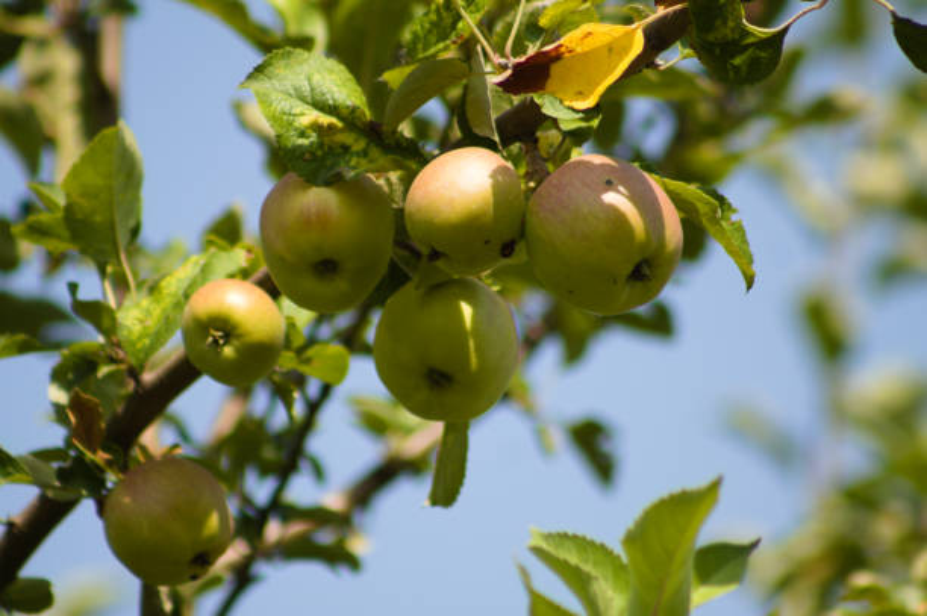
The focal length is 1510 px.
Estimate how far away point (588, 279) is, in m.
0.591
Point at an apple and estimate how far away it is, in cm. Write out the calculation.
Pixel: (602, 235)
Opposite edges: (547, 177), (658, 294)
Size in pixels = sqrt((658 - 547)**2 + (294 - 177)**2) = 161 px
Real size ~ 6.2 cm
Distance from the camera = focal length * real size / size in pixels = 1510 * 6.2 / 161 = 58.1 cm
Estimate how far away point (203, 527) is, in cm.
69.4
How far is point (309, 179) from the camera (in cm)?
59.8
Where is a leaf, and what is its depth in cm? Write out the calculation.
Pixel: (323, 118)
Opposite edges: (258, 65), (390, 170)
Size in pixels = sqrt((390 - 258)**2 + (170 - 65)**2) = 169 px
Real size ~ 6.8 cm
Distance from the camera = focal length * real size / size in pixels = 1510 * 6.8 / 169 = 60.8 cm
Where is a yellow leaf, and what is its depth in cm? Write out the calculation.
Pixel: (577, 64)
Opposite edges: (502, 88), (642, 41)
Size in pixels = sqrt((642 - 502)**2 + (88 - 41)**2) = 148 px
Real size ~ 5.8 cm
Distance from the camera = focal length * real size / size in pixels = 1510 * 5.8 / 148 = 59.2 cm
